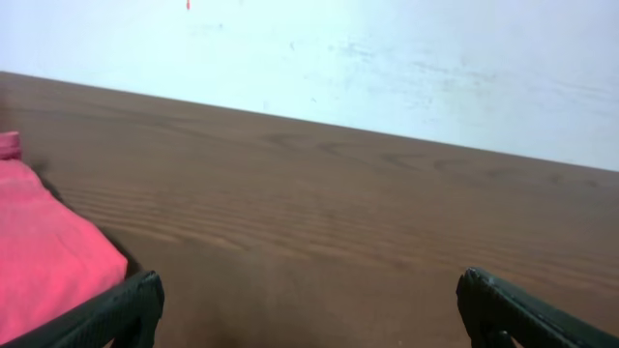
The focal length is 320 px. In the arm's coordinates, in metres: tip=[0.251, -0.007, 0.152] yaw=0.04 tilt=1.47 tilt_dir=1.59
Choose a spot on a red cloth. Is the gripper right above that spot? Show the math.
Red cloth: at (63, 265)
Where the gripper would land: below the image
Error right in the image ≈ -0.150 m
Error up in the image ≈ 0.084 m
Image right, in the arm's axes = (cos(yaw), sin(yaw)) = (cos(0.04), sin(0.04)) = (0.999, 0.040)
Image up, in the arm's axes = (-sin(yaw), cos(yaw)) = (-0.040, 0.999)
Move = error right × image right + error up × image up = -0.150 × (0.999, 0.040) + 0.084 × (-0.040, 0.999) = (-0.153, 0.078) m
Goal = tip + move = (0.251, -0.007) + (-0.153, 0.078) = (0.098, 0.071) m
Distance to move = √((-0.153)² + 0.078²) = 0.172 m
Lined up (within 0.02 m)? 0.172 ≥ 0.02, so no
